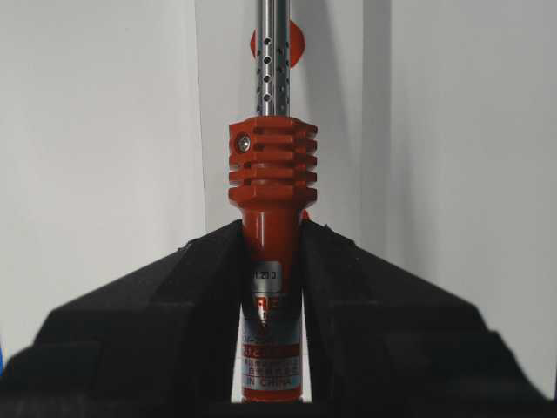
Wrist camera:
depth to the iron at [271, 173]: 5.7 in
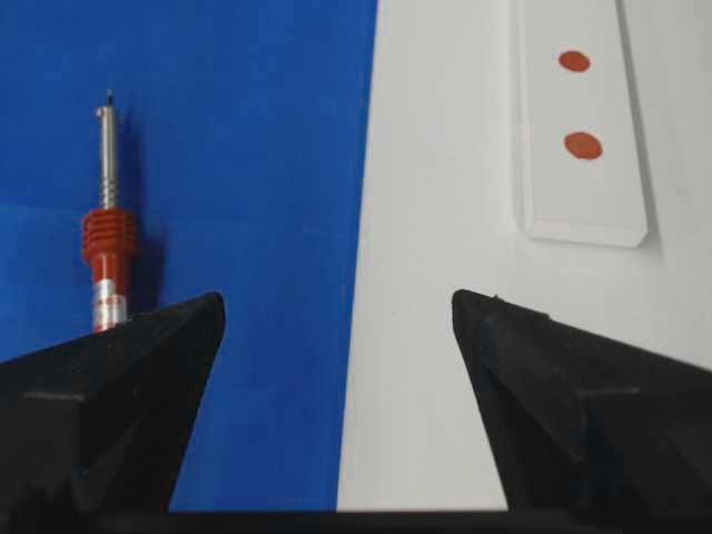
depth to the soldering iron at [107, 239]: 13.4 in
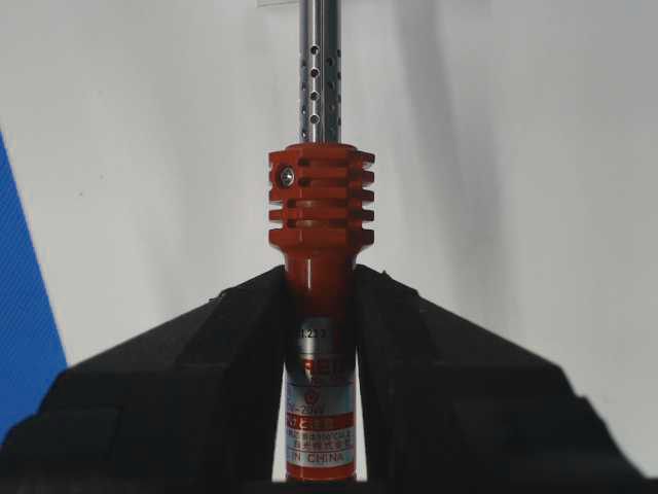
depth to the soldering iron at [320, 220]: 5.8 in
